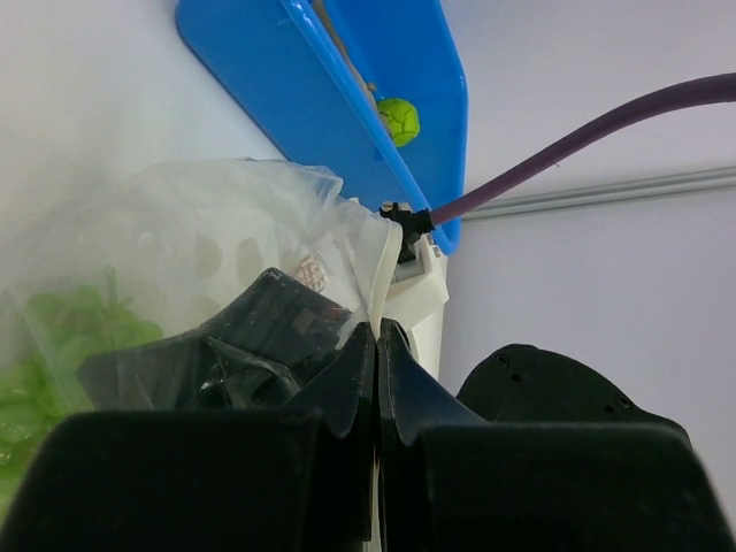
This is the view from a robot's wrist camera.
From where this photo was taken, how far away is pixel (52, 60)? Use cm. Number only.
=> 26.3
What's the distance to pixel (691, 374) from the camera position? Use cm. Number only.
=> 70.1
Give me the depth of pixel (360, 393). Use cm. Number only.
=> 8.7
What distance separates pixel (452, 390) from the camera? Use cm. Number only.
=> 84.4
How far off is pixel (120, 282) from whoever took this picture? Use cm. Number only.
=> 27.5
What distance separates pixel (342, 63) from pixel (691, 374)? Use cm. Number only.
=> 71.6
